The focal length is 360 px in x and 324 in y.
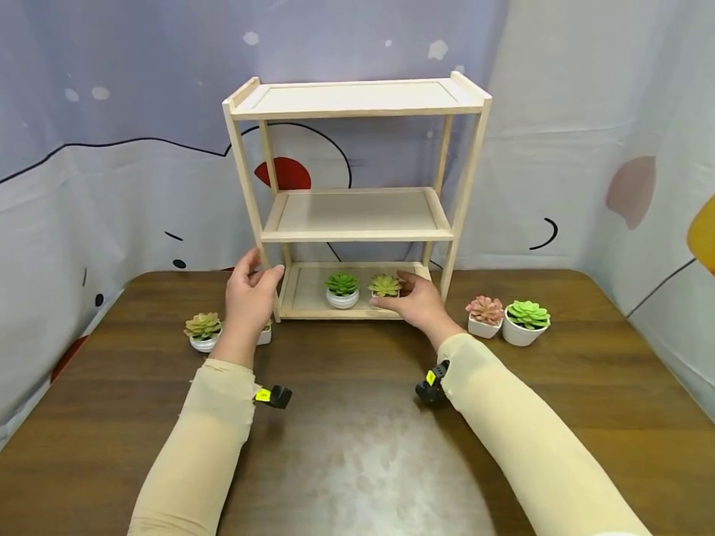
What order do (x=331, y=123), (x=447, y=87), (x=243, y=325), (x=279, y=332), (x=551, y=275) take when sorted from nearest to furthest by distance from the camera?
(x=243, y=325) → (x=447, y=87) → (x=331, y=123) → (x=279, y=332) → (x=551, y=275)

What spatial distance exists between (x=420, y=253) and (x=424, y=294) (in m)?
0.220

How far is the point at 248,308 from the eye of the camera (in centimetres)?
46.1

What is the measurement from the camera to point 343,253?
80.3 centimetres

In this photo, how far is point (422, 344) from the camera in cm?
65.0

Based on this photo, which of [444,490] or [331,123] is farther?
[331,123]

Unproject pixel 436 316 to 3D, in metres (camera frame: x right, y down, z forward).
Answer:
(0.120, 0.082, 0.568)

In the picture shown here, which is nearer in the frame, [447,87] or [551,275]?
[447,87]

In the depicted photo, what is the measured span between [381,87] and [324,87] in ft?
0.274

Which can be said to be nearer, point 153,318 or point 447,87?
point 447,87

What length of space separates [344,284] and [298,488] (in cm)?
34.8

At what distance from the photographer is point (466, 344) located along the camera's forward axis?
19.94 inches

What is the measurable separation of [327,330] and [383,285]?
140mm

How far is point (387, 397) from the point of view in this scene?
560 mm

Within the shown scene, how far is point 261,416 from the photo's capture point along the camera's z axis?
1.723ft

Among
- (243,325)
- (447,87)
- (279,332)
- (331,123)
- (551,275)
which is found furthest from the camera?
(551,275)

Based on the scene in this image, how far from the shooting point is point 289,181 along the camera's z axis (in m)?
0.671

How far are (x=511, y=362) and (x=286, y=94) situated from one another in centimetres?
57.8

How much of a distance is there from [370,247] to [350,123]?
29.3 cm

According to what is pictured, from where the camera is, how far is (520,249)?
2.625 feet

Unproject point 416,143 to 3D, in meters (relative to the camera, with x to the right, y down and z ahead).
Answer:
(0.101, -0.240, 0.646)

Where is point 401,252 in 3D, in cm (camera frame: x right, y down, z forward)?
(9.5, -3.8, 80.3)

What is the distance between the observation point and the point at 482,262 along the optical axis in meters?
0.819
